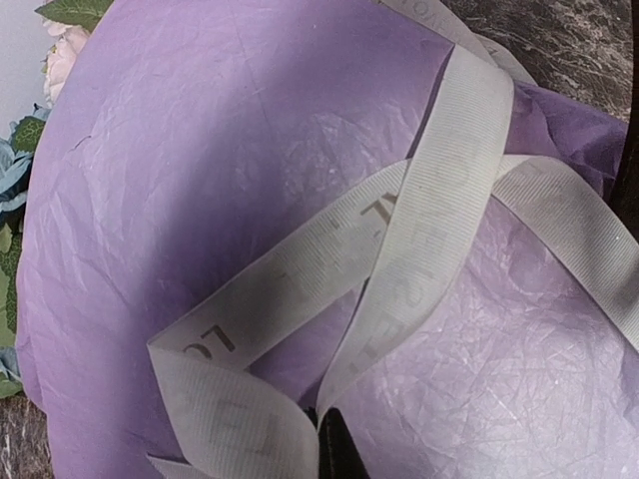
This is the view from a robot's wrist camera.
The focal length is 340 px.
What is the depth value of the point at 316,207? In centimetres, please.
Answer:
It's 9.9 cm away.
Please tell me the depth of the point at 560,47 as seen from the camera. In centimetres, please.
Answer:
Around 14.1 cm.
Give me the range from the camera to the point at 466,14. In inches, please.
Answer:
I'd estimate 6.7 in.
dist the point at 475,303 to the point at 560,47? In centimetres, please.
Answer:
Roughly 17.1 cm.
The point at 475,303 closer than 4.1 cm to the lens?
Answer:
No
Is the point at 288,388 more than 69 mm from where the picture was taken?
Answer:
Yes
